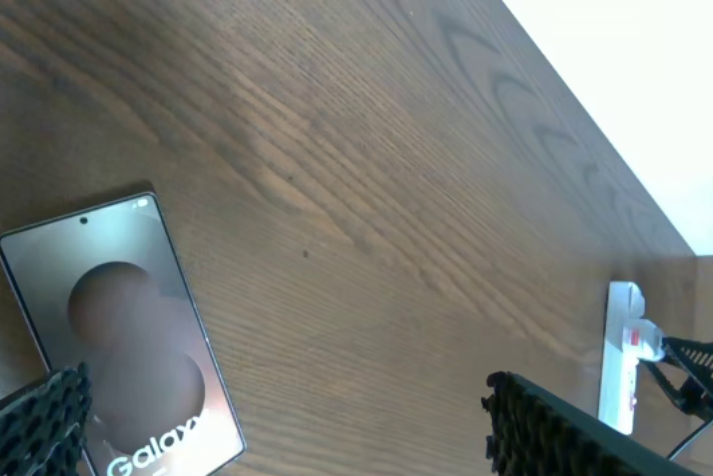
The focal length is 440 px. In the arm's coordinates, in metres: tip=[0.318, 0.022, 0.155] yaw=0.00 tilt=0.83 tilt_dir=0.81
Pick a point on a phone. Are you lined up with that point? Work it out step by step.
Phone: pixel (91, 266)
Spot straight below the gripper: (111, 334)
Gap right in the image ≈ -0.011 m
Gap up in the image ≈ 0.034 m
Image right, in the arm's axes = (cos(yaw), sin(yaw)) = (cos(0.00), sin(0.00)) = (1.000, 0.000)
Image up, in the arm's axes = (-sin(yaw), cos(yaw)) = (0.000, 1.000)
Move = gap right · image right + gap up · image up = -0.011 · (1.000, 0.000) + 0.034 · (0.000, 1.000) = (-0.011, 0.034) m
Target = tip + move = (0.318, 0.022) + (-0.011, 0.034) = (0.307, 0.056) m
Distance to move = √((-0.011)² + 0.034²) = 0.036 m
Lined up (within 0.02 m)? 0.036 ≥ 0.02, so no
